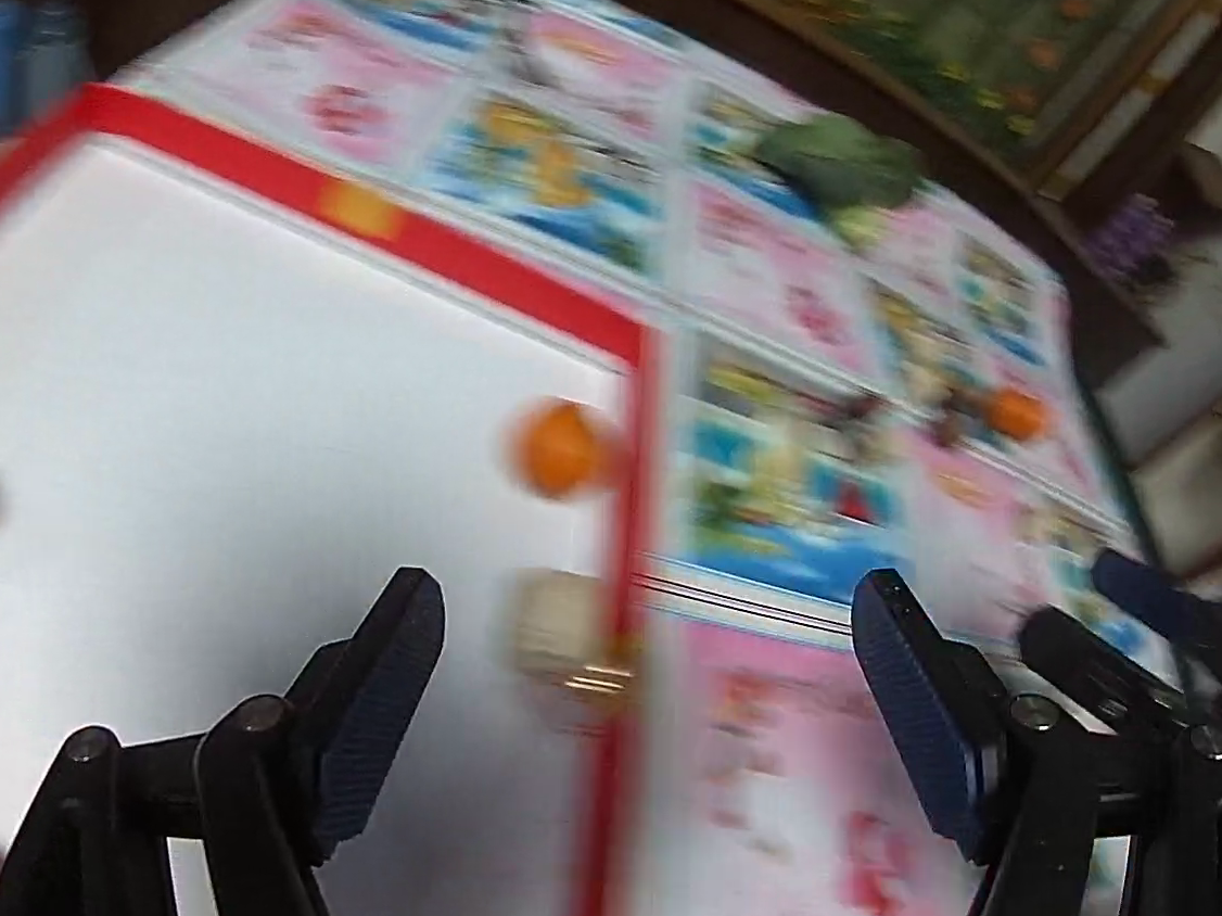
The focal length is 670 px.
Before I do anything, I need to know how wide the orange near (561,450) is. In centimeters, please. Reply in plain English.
For the orange near (561,450), the width is 2.9cm.
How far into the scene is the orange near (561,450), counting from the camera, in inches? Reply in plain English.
In this image, the depth of the orange near (561,450) is roughly 7.7in.
